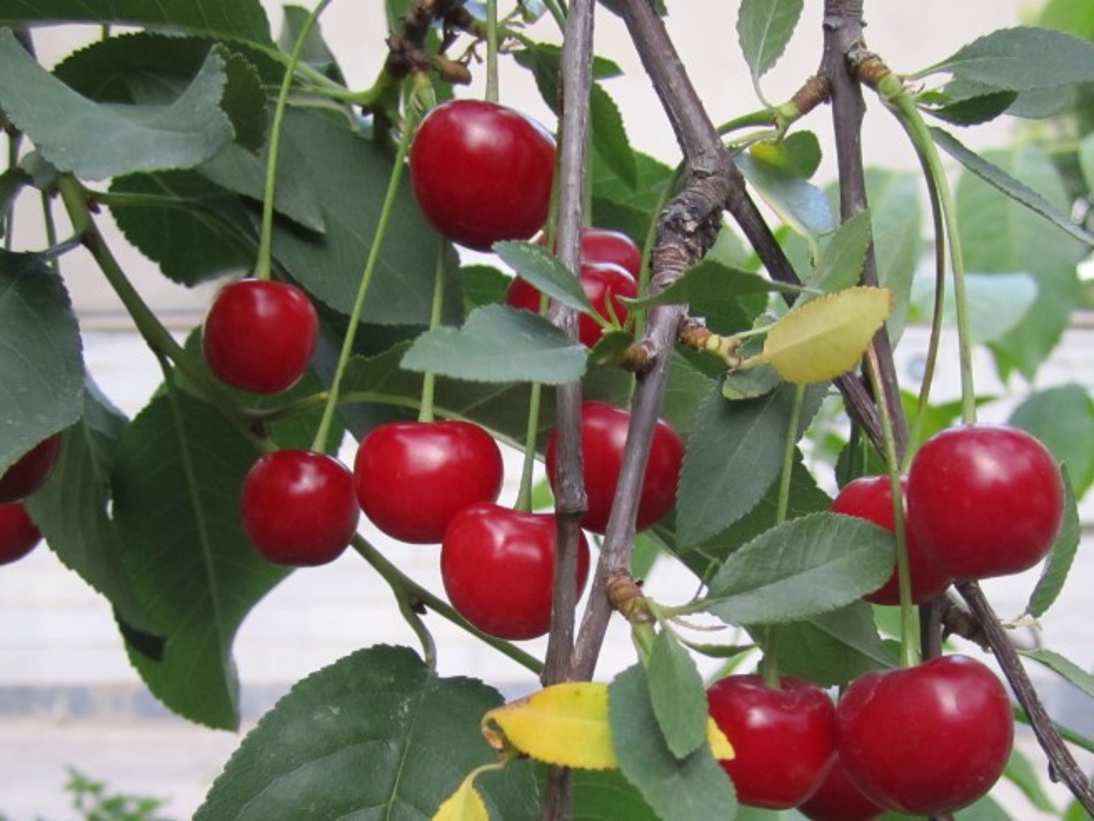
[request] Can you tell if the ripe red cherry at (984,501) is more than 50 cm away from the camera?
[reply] No
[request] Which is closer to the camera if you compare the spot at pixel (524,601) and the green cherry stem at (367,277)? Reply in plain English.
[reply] It's the spot at pixel (524,601).
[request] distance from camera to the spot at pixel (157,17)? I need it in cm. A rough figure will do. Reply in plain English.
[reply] Roughly 32 cm.
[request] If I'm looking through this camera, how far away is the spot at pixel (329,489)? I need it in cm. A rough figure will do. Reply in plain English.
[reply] 29 cm, roughly.
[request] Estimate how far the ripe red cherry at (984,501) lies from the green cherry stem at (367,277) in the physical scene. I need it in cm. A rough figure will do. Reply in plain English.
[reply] Somewhere around 10 cm.
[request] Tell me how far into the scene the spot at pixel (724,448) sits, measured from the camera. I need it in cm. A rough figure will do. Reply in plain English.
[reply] The spot at pixel (724,448) sits about 25 cm away.
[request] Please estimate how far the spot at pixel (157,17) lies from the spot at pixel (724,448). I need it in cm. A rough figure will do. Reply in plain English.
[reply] Around 13 cm, point to point.
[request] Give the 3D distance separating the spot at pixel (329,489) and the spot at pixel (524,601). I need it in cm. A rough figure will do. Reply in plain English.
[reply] About 5 cm, straight-line.
